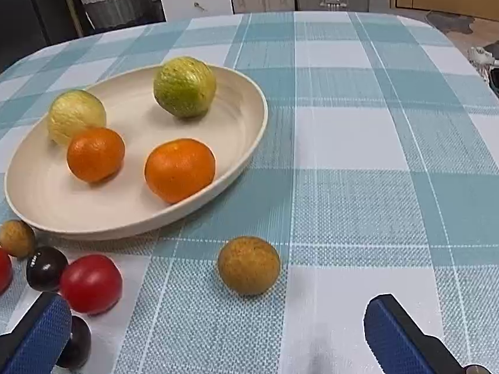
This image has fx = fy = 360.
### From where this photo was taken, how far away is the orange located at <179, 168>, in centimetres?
That's 19.7 cm.

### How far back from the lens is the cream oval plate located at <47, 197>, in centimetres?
That's 24.1 cm.

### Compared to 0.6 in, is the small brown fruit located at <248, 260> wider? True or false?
true

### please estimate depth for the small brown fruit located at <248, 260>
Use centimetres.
The depth is 15.4 cm.

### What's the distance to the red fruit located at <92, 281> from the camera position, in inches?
Approximately 6.3 in.

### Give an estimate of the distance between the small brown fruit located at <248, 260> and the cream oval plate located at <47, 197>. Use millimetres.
That's roughly 166 mm.

